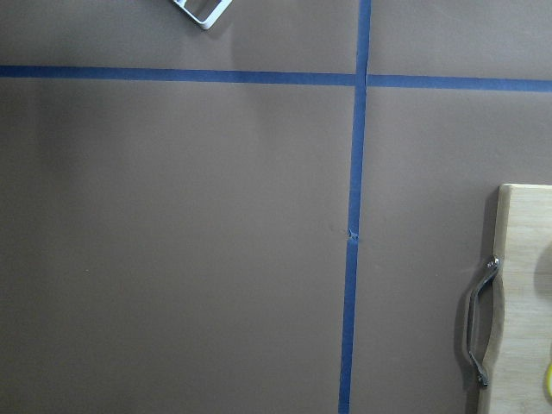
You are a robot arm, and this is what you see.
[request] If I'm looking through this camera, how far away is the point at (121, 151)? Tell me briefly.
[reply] Around 345 millimetres.
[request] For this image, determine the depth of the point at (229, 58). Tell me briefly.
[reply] The camera is 336 millimetres from the point at (229, 58).
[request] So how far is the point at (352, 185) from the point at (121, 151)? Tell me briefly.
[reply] Roughly 200 millimetres.
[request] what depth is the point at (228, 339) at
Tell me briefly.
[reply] That's 358 millimetres.
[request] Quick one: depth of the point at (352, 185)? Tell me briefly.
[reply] Close to 344 millimetres.
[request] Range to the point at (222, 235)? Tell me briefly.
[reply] About 349 millimetres from the camera.
